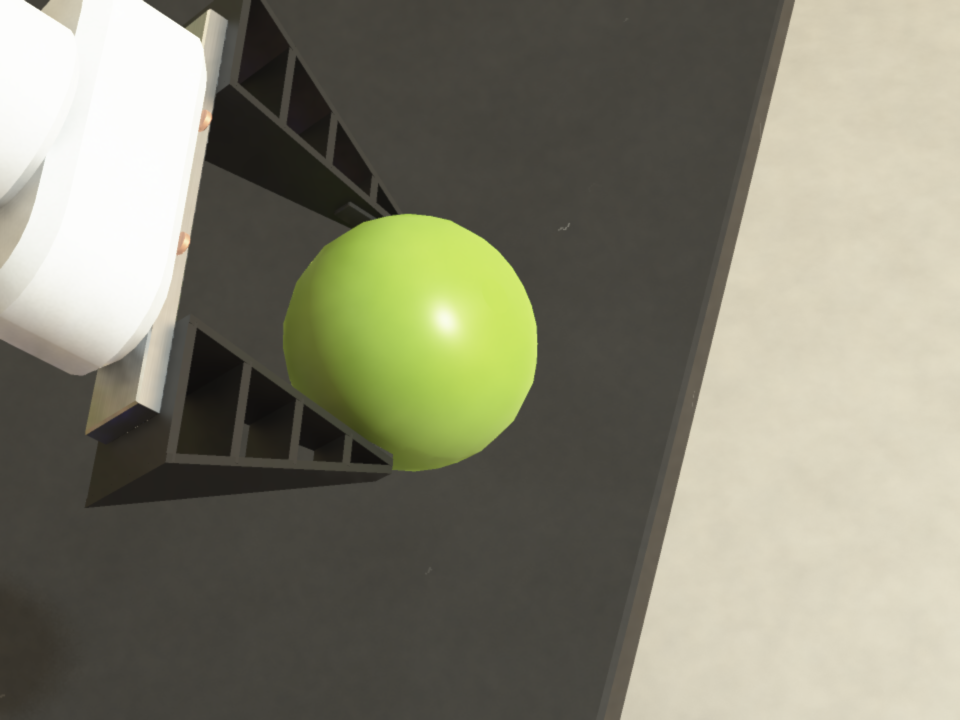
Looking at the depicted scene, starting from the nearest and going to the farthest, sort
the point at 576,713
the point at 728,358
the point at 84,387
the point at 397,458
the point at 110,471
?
the point at 110,471 < the point at 397,458 < the point at 576,713 < the point at 84,387 < the point at 728,358

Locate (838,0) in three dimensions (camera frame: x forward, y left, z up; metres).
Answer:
(1.970, -0.401, 0.402)

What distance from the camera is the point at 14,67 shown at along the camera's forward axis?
0.34 metres

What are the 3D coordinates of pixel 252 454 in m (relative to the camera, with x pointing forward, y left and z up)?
(0.384, 0.050, -0.021)

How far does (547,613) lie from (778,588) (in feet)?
2.77

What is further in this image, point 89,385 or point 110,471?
point 89,385

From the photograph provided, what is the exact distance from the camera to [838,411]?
59.71 inches

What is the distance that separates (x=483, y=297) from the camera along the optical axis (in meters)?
0.40

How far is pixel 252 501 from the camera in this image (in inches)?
24.65

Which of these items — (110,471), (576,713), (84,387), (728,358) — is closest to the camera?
(110,471)

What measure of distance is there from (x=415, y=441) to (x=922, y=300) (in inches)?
50.29

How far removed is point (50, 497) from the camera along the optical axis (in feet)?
2.09

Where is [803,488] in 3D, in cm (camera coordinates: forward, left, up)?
(145.8, -26.8, -10.6)

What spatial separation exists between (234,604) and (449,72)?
310mm

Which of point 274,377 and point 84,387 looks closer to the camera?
point 274,377

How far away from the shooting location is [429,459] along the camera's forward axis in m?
0.41

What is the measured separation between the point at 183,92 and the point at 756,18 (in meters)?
0.48

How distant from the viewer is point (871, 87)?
184.7 centimetres

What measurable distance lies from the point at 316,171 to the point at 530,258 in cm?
29.2

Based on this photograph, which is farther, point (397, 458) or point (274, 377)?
point (397, 458)

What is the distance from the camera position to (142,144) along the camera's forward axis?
0.36 meters

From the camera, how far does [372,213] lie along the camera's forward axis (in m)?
0.43

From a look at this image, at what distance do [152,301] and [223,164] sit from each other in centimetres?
7.7
